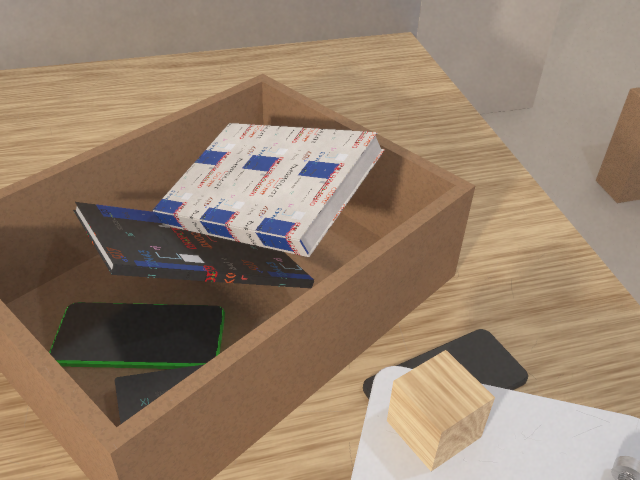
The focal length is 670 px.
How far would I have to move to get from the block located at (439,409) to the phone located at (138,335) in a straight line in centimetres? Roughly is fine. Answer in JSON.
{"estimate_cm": 34}

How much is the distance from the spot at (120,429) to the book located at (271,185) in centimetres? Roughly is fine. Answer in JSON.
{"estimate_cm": 25}

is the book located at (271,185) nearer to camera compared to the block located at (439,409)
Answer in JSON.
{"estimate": false}

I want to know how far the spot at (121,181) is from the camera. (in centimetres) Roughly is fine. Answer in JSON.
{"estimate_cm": 70}

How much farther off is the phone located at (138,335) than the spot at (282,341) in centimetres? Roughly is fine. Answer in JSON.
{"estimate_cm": 12}

